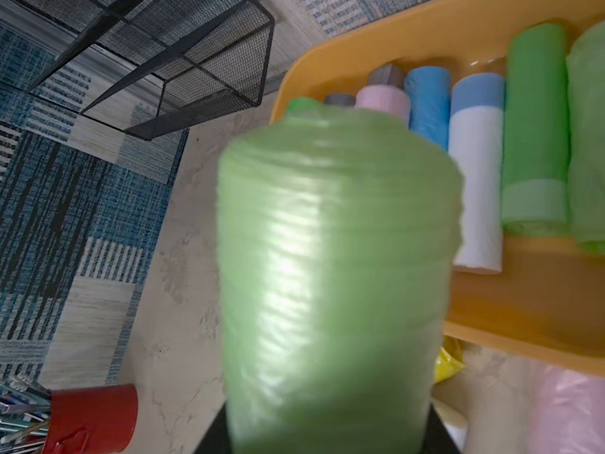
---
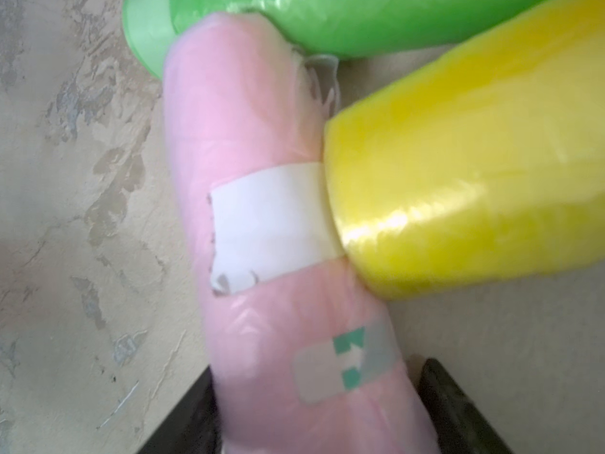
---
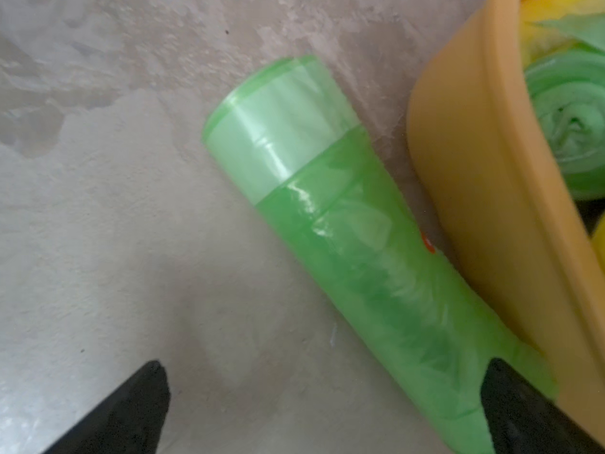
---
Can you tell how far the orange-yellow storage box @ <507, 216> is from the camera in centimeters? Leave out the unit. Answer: 10.6
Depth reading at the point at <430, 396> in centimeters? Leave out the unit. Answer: 11.4
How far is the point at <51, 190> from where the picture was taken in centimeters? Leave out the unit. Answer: 11.7
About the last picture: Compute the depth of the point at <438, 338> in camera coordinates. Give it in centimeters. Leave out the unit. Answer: 11.0
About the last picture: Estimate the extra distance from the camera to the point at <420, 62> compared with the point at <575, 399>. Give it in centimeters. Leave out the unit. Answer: 5.2
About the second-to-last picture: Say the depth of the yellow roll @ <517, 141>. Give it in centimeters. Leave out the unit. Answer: 5.5
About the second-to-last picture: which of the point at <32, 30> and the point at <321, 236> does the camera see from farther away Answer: point at <32, 30>
